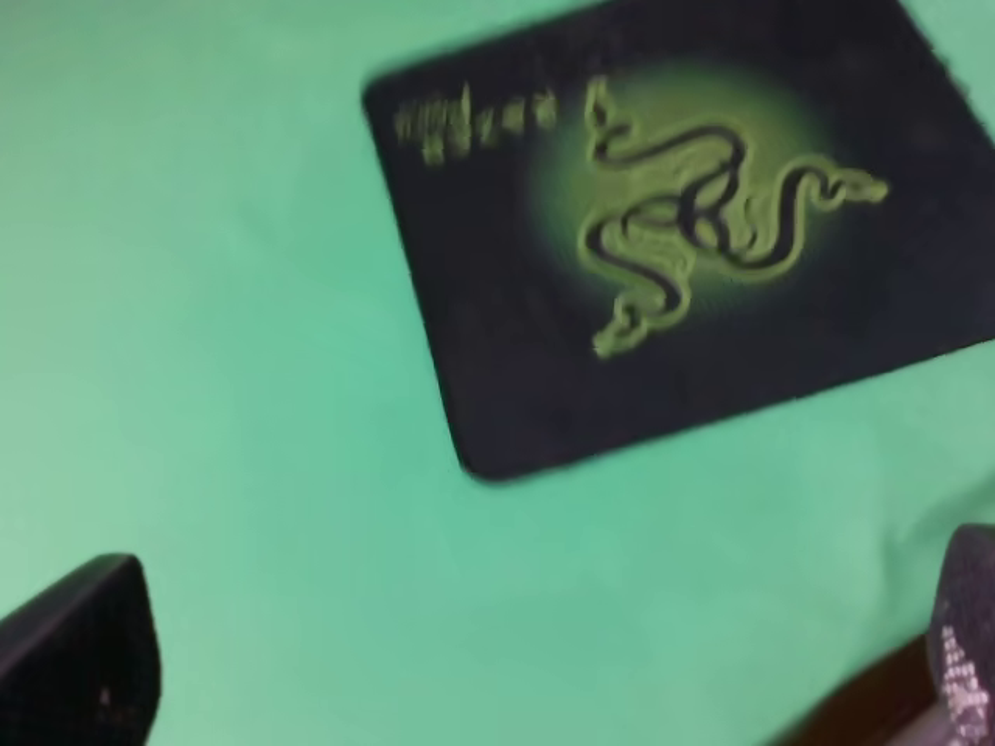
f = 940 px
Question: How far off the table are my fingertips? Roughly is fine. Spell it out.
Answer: twenty-six centimetres

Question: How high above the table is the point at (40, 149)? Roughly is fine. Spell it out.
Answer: zero centimetres

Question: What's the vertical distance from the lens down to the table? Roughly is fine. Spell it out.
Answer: thirty-eight centimetres

